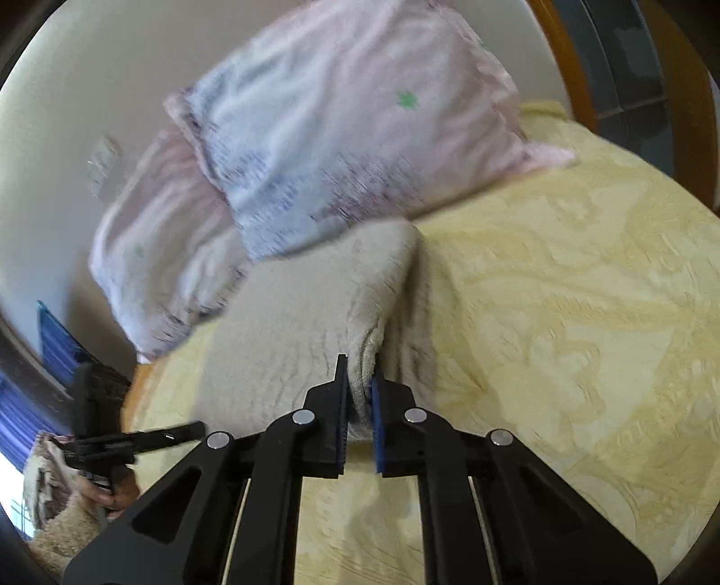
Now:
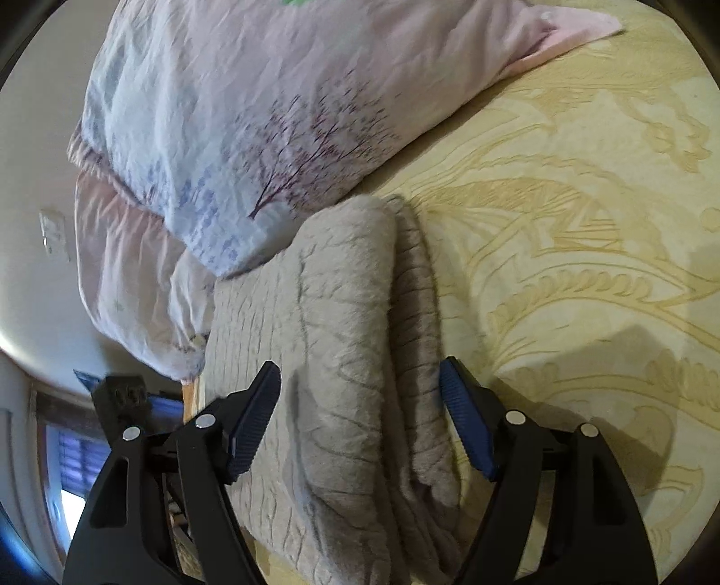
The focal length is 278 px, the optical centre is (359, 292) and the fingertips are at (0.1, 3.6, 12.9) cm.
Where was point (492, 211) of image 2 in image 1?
[470, 245]
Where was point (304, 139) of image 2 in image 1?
[376, 185]
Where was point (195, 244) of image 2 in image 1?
[255, 225]
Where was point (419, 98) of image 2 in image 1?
[444, 183]
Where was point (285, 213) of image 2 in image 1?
[339, 225]
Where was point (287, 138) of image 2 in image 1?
[368, 180]
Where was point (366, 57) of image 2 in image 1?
[426, 152]
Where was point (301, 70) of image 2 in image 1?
[392, 146]
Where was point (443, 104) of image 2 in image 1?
[454, 189]
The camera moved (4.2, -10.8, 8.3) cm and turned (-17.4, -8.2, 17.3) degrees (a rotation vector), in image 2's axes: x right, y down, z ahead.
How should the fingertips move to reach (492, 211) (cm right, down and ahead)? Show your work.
Match in image 1: (470, 245)
Lens distortion: large, but it has little effect on this depth
Corrected for the turn = (470, 245) rotated by (17.4, 8.2, -17.3) degrees = (500, 98)
Parallax in y = 98 - 211 = -113 px
Pixels from centre = 98 - 292 = -194 px
Depth = (focal length * move down - pixels from centre * move ahead) / parallax = (278 * (-10.8) - (-194) * 8.3) / (-113) = (-3002.4 - (-1610.2)) / (-113) = -1392.2 / (-113) = 12.3 cm
Right of the camera ~ 6.6 cm
Down from the camera ~ -4.0 cm
Offset = (right, down, depth) - fingertips = (6.6, -4.0, 12.3) - (0.1, 3.6, 12.9) = (6.5, -7.6, -0.6) cm
Between the fingers? no
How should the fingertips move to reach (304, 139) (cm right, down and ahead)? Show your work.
Match in image 1: (376, 185)
Lens distortion: too large to triangulate
Depth by eye ~ 15.7 cm
Right of the camera ~ -3.5 cm
Down from the camera ~ -9.8 cm
Offset = (right, down, depth) - fingertips = (-3.5, -9.8, 15.7) - (0.1, 3.6, 12.9) = (-3.6, -13.4, 2.8) cm
Between the fingers? no
